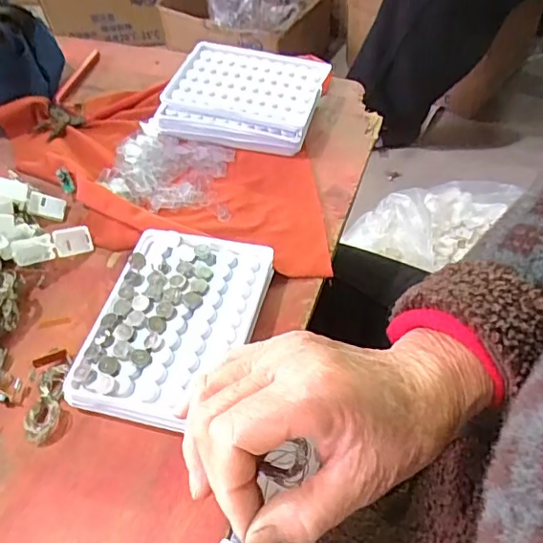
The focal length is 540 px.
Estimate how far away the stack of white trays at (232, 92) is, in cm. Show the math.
Opposite edges: (166, 85), (314, 110)
True span ≈ 13.4 cm
Apparent span = √((314 − 166)² + (110 − 85)²) = 150 px
Depth = focal length × true span / apparent span = 540 × 13.4 / 150 = 48.2 cm
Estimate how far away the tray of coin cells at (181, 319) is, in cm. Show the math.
Opposite edges: (220, 238), (123, 419)
True span ≈ 13.1 cm
Apparent span = √((220 − 123)² + (419 − 238)²) = 205 px
Depth = focal length × true span / apparent span = 540 × 13.1 / 205 = 34.5 cm
